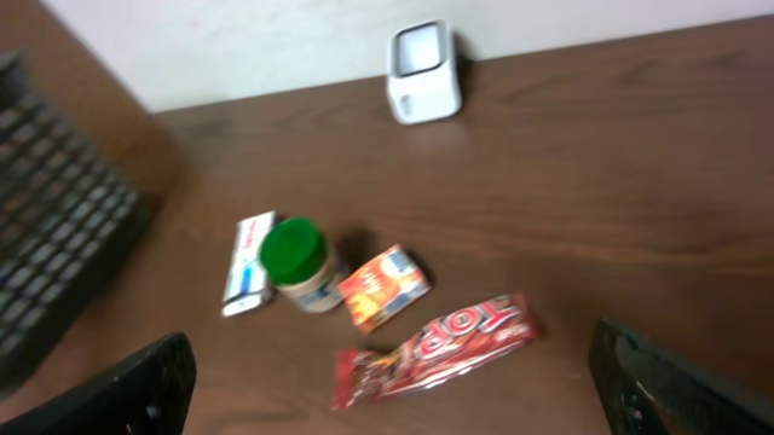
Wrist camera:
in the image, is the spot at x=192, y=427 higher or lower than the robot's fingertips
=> lower
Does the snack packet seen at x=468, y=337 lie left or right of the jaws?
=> right
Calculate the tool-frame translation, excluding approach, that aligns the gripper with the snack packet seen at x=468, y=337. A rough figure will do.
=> right: 7 cm, down: 15 cm
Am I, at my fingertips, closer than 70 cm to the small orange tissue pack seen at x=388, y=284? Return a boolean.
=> true
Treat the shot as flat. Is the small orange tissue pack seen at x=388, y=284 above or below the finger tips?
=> above
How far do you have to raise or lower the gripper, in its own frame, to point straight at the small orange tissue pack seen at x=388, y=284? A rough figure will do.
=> down: 14 cm
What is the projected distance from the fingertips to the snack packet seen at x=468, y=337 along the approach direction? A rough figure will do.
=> about 17 cm
